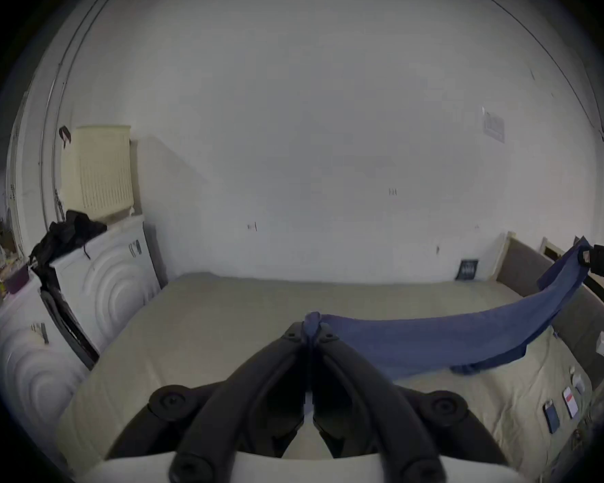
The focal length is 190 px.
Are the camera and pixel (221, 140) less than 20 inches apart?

No

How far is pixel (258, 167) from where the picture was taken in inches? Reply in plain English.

The camera sees pixel (258, 167) at a depth of 31.6 inches.

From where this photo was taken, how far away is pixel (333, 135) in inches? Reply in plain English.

Looking through the camera, pixel (333, 135) is about 28.9 inches away.

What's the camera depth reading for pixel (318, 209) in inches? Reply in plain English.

Judging by eye, pixel (318, 209) is 33.8 inches from the camera.

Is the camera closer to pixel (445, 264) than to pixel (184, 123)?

No

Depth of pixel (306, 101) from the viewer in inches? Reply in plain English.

Pixel (306, 101) appears at a camera distance of 27.0 inches.

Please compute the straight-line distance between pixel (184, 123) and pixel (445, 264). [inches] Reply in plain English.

The Euclidean distance from pixel (184, 123) to pixel (445, 264) measures 62.9 inches.

